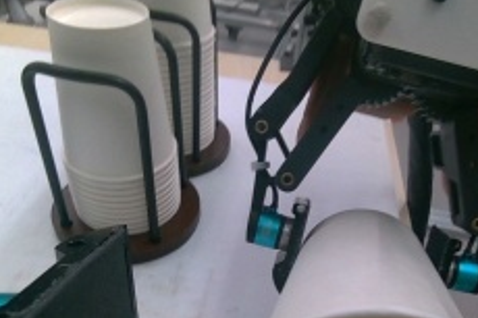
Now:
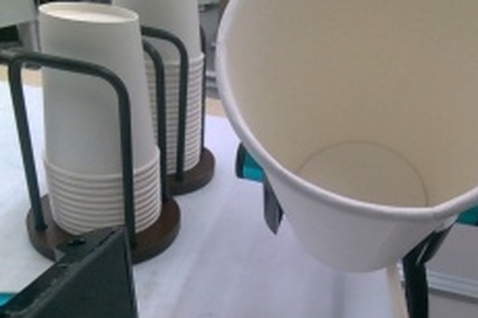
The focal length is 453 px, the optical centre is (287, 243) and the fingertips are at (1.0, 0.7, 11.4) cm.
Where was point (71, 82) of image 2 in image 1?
[86, 91]
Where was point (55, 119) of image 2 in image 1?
[72, 125]
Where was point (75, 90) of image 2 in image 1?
[90, 98]
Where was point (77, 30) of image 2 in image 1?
[88, 38]
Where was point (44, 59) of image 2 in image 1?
[57, 70]
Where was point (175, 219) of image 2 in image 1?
[195, 206]
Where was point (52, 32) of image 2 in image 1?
[63, 40]
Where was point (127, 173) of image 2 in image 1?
[148, 173]
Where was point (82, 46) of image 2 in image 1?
[94, 54]
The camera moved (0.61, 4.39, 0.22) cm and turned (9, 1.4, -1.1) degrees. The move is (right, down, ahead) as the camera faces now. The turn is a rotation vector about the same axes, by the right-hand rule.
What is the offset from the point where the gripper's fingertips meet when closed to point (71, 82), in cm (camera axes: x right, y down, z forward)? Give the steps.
Same point in image 1: (86, 91)
Lens distortion: small
Corrected for the turn = (86, 91) rotated by (-9, -1.4, 1.1) degrees = (83, 162)
Disparity in y = 162 - 82 = 80 px
Pixels from centre = 162 - 243 = -81 px
Depth = (focal length * move down - pixels from centre * move ahead) / disparity = (453 * 4.39 - (-81) * 0.22) / 80 = (1988.67 - (-17.82)) / 80 = 2006.49 / 80 = 25.1 cm
Right of the camera ≈ -12.1 cm
Down from the camera ≈ -9.0 cm
From the fingertips = (right, down, depth) - fingertips = (-12.1, -9.0, 25.1) - (1.0, 0.7, 11.4) = (-13.1, -9.7, 13.7) cm
Between the fingers? no
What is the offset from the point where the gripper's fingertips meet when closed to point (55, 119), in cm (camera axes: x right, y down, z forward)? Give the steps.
Same point in image 1: (72, 125)
Lens distortion: small
Corrected for the turn = (72, 125) rotated by (-9, -1.4, 1.1) degrees = (66, 194)
Disparity in y = 194 - 119 = 75 px
Pixels from centre = 194 - 243 = -49 px
Depth = (focal length * move down - pixels from centre * move ahead) / disparity = (453 * 4.39 - (-49) * 0.22) / 75 = (1988.67 - (-10.78)) / 75 = 1999.45 / 75 = 26.7 cm
Right of the camera ≈ -13.8 cm
Down from the camera ≈ -7.4 cm
From the fingertips = (right, down, depth) - fingertips = (-13.8, -7.4, 26.7) - (1.0, 0.7, 11.4) = (-14.8, -8.1, 15.3) cm
Between the fingers? no
